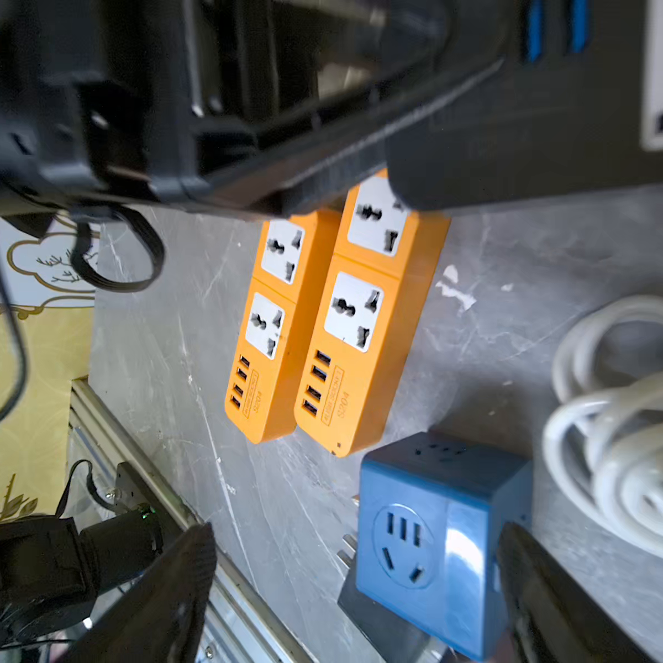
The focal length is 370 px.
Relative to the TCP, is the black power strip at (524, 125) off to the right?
Yes.
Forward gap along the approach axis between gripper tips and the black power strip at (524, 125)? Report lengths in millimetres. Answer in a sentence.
Looking down the gripper's axis, the fingertips are behind the black power strip at (524, 125) by 28 millimetres.
